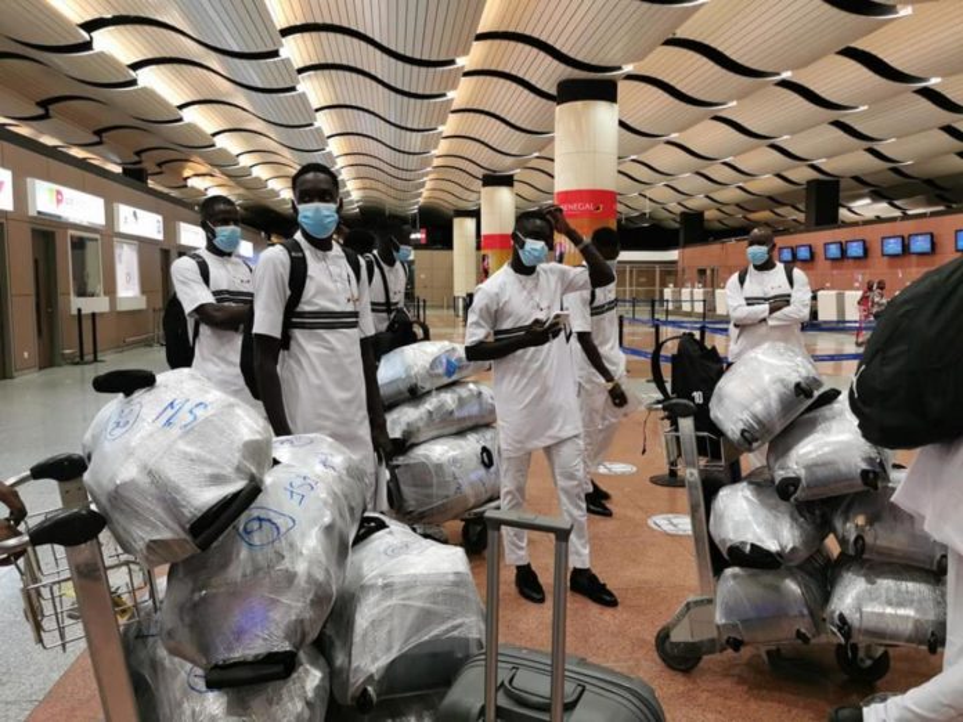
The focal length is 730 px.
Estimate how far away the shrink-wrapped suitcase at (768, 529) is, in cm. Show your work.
Endpoints: (708, 525), (825, 525)
Actual span ≈ 38.2 cm
Apparent span = 825 - 708 = 117 px
Depth = focal length · actual span / apparent span = 730 · 38.2 / 117 = 238.3 cm
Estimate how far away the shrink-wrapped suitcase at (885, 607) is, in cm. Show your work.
Endpoints: (825, 609), (946, 609)
Actual span ≈ 35.5 cm
Apparent span = 946 - 825 = 121 px
Depth = focal length · actual span / apparent span = 730 · 35.5 / 121 = 214.2 cm
